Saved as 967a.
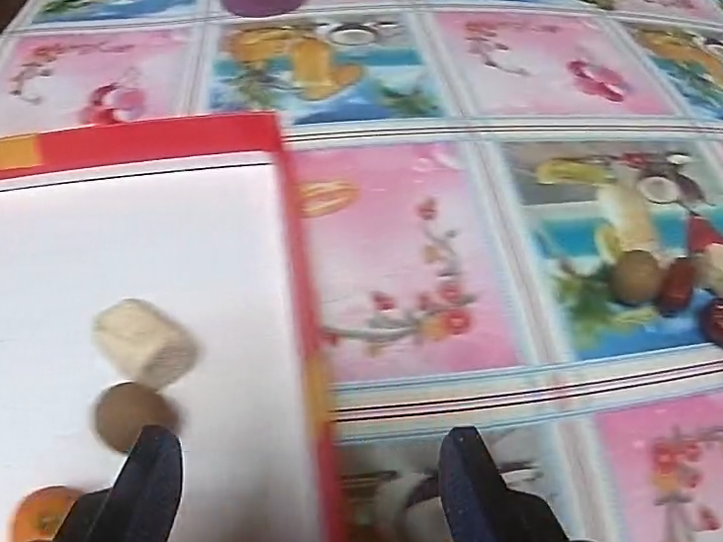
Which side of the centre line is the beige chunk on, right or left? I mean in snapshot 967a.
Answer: Left
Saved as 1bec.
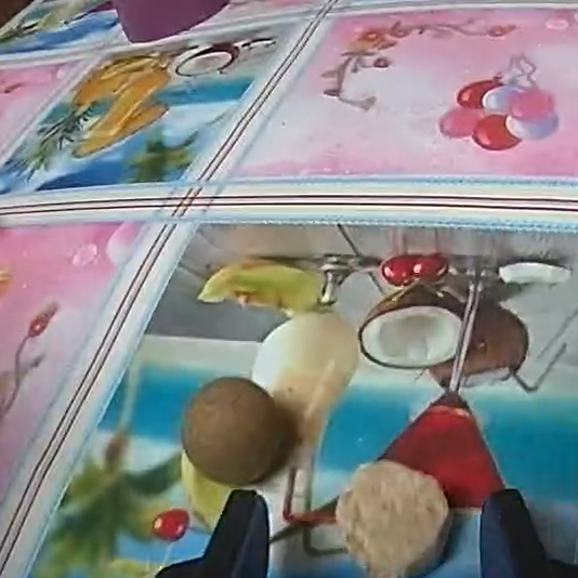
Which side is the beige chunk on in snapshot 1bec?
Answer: Right
